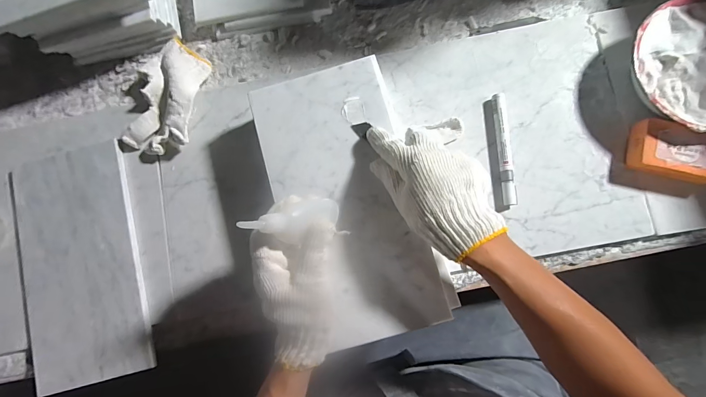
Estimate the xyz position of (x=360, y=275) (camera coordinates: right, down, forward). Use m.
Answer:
(0.007, 0.081, 0.352)

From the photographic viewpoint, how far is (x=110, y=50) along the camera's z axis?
0.475 metres

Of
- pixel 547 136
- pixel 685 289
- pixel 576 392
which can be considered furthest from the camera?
pixel 685 289

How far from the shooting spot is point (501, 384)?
0.438m

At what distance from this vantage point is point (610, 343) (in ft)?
0.887

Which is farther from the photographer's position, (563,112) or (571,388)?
(563,112)

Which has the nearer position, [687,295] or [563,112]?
[563,112]

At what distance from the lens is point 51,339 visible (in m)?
0.424

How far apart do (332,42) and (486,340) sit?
47.5 centimetres

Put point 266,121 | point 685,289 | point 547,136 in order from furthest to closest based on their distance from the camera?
1. point 685,289
2. point 547,136
3. point 266,121

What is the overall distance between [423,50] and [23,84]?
0.591 metres

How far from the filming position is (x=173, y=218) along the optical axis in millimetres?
447

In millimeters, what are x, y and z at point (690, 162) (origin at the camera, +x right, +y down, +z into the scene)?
(391, -42, 385)

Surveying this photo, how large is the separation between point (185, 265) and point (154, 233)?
0.064 meters

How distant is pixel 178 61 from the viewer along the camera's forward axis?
458mm

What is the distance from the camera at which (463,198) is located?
0.291m

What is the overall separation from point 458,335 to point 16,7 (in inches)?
26.59

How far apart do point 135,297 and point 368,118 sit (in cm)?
37.2

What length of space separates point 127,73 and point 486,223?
0.533 metres

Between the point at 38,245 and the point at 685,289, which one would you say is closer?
the point at 38,245

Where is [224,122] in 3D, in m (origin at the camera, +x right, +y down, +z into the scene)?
(-0.178, -0.105, 0.458)

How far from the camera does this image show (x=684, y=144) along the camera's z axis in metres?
0.390

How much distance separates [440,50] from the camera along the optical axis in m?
0.461
